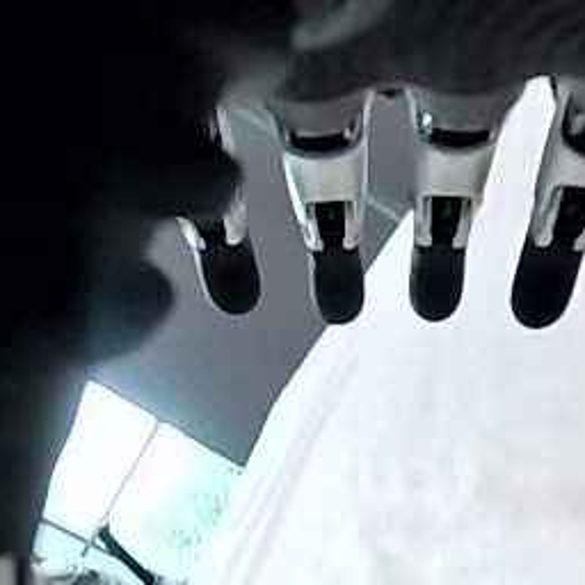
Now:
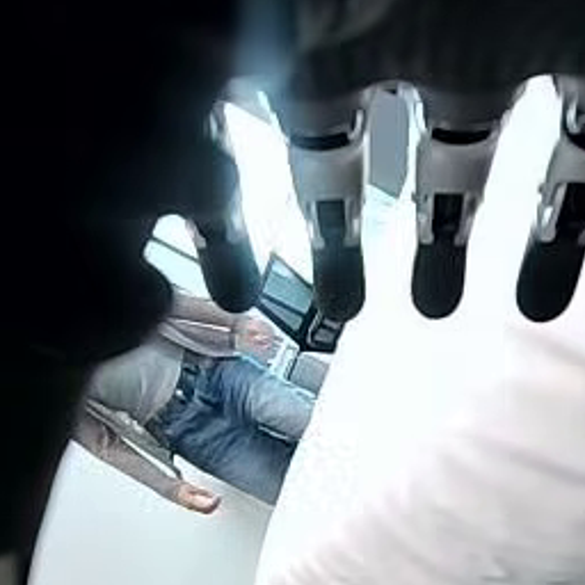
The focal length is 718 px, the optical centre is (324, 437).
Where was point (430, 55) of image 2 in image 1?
on the gripper
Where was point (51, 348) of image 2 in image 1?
on the gripper
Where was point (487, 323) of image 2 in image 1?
out of view
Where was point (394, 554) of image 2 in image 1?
out of view
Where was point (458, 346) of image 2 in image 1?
out of view
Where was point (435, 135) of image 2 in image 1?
on the gripper
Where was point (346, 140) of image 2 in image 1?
on the gripper
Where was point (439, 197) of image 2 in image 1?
on the gripper
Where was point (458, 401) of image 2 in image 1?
out of view
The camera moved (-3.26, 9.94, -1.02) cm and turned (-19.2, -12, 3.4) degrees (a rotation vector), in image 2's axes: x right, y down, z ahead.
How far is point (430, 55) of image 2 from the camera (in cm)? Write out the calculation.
In image 1: it moves with the camera, so can't triangulate
Depth ≈ 8.0 cm
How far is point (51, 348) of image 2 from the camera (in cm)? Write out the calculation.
In image 1: it moves with the camera, so can't triangulate
Depth ≈ 6.5 cm
